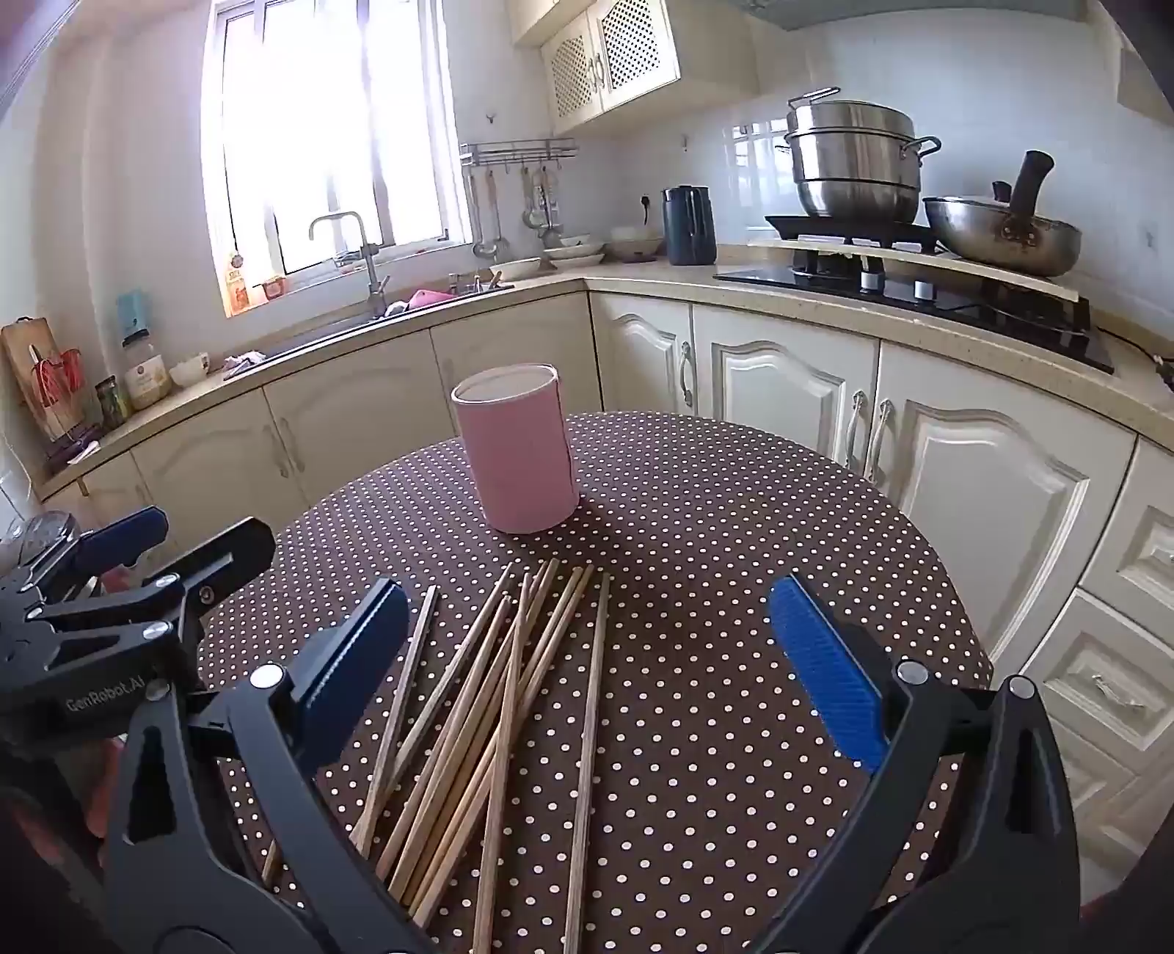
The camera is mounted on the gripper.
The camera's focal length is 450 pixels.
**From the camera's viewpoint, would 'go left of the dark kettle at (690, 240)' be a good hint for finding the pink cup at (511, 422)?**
yes

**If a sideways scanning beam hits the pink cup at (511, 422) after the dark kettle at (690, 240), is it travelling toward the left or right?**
left

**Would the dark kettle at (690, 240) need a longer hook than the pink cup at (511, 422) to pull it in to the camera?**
yes

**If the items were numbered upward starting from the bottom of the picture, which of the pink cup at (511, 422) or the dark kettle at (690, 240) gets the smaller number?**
the pink cup

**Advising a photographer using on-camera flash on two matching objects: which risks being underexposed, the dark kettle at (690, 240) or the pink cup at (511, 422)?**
the dark kettle

